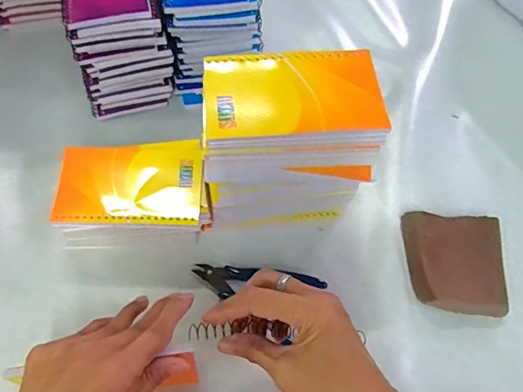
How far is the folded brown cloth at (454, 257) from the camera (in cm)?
40.0
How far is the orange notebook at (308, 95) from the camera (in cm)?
33.8
